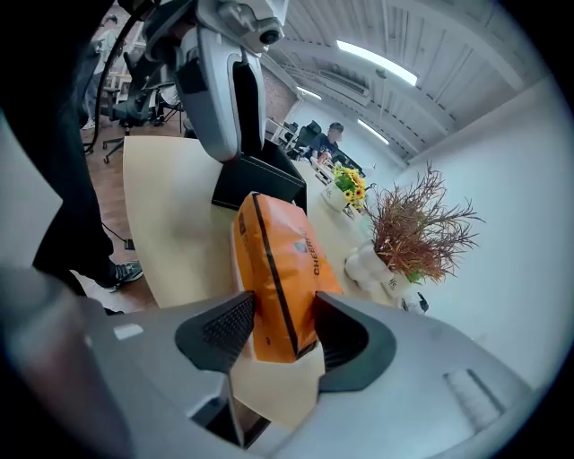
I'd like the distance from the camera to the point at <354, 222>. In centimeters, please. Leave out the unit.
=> 63.4
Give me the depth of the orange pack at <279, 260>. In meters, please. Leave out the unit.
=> 0.101
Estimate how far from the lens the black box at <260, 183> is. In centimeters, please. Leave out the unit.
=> 19.4
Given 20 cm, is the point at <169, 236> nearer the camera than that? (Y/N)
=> Y
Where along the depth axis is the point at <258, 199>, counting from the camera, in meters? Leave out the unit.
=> 0.125
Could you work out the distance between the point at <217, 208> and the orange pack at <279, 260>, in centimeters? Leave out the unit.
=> 15.4
